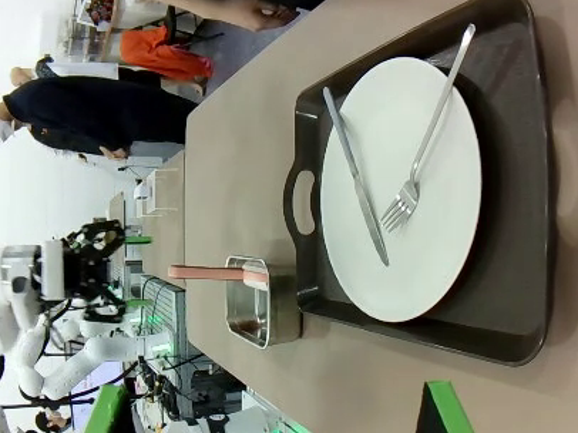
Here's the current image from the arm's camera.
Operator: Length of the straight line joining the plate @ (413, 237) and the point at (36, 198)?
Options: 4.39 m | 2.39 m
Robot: 4.39 m
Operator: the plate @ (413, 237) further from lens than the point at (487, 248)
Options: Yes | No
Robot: Yes
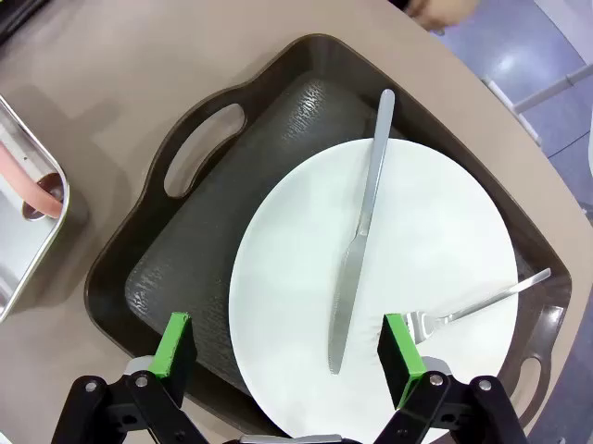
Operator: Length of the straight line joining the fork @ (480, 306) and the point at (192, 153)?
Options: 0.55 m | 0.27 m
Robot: 0.27 m
